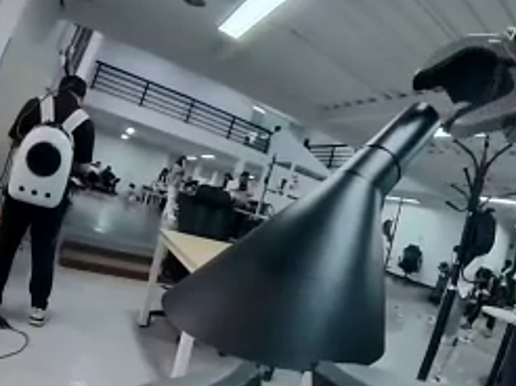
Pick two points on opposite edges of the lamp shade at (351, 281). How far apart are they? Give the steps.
Real span: about 9.6 cm
Opposite edges: (294, 205), (384, 324)
Span in the image = sqrt((384 - 294)^2 + (324 - 205)^2) = 149 px
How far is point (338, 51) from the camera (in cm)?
301.8
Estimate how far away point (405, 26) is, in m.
2.296
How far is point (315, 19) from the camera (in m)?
2.598
